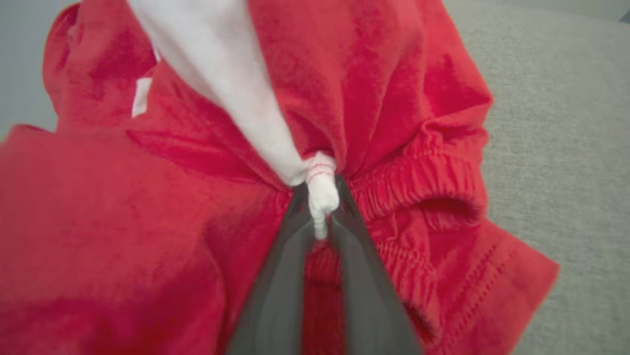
- what depth is the spot at (550, 56) at
In centimeters, please. Just the number.
= 15.6
- what depth is the spot at (578, 59) at
In centimeters, please. Just the number.
= 15.4
- what depth is the spot at (522, 47) at
In centimeters, please. Just the number.
= 16.2
